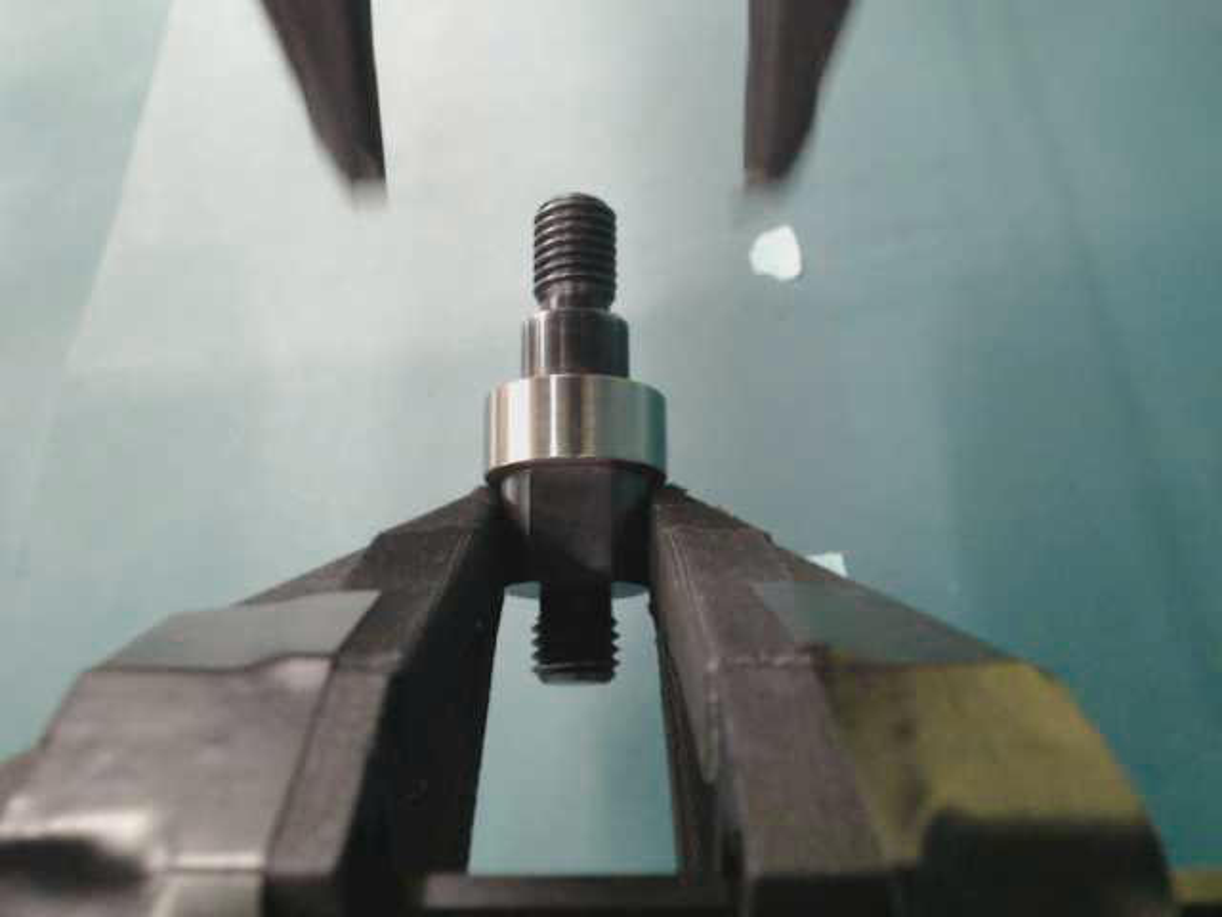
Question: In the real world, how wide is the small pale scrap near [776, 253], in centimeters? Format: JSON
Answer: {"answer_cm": 1.2}

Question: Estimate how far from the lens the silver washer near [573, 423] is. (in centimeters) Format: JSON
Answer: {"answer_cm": 15.4}

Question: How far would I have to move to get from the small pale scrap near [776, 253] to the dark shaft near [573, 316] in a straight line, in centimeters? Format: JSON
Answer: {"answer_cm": 13.6}

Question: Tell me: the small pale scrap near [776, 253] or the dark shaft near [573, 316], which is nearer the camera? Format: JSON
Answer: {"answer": "dark shaft"}

